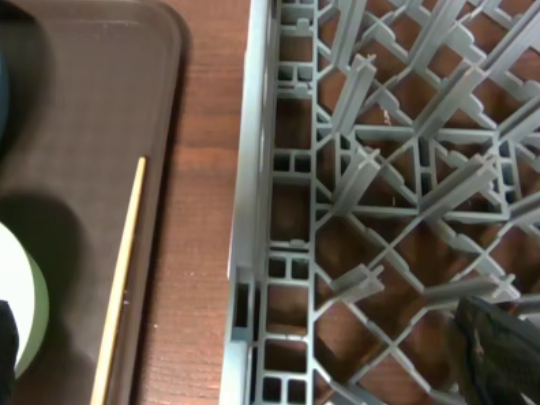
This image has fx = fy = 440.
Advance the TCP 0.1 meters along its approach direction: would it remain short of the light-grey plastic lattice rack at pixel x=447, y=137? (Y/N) Y
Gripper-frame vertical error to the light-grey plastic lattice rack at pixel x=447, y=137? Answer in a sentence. The up/down offset of the light-grey plastic lattice rack at pixel x=447, y=137 from the tool axis, in the end effector's frame, is 0.025 meters down.
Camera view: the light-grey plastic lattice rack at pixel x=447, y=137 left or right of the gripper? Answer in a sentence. Relative to the gripper, the light-grey plastic lattice rack at pixel x=447, y=137 is on the right.
